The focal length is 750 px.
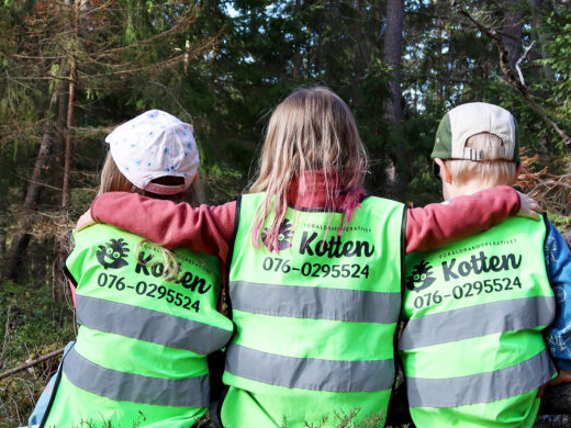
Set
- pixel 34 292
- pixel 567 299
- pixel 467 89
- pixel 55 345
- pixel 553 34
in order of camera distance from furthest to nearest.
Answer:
pixel 467 89 → pixel 553 34 → pixel 34 292 → pixel 55 345 → pixel 567 299

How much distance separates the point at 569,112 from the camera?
13184 millimetres

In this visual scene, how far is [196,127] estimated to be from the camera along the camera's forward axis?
38.8 feet

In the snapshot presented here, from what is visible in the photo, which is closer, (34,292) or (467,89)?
(34,292)

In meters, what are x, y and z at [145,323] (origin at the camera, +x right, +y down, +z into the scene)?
(-0.61, 0.48, 3.25)

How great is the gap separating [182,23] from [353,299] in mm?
8092

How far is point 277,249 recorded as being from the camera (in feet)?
10.6

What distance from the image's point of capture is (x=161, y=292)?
329 centimetres

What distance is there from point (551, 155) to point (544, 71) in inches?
344

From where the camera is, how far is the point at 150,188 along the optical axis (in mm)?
3575

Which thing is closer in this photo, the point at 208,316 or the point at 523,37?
the point at 208,316

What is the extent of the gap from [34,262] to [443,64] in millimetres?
15225

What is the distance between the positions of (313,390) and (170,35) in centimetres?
861

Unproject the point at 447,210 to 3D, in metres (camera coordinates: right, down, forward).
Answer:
(0.68, -0.02, 3.11)

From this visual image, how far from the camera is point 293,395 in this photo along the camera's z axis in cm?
314

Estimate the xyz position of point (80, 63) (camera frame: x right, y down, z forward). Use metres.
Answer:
(-2.66, -1.96, 9.76)

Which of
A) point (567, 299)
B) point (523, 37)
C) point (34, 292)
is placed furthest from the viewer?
point (523, 37)

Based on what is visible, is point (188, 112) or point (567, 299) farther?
point (188, 112)

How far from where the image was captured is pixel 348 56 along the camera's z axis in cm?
2086

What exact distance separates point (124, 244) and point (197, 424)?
87 centimetres

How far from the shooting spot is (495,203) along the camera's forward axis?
10.2 feet

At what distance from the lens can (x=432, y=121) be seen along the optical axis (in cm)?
1586

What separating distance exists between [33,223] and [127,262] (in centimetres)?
723
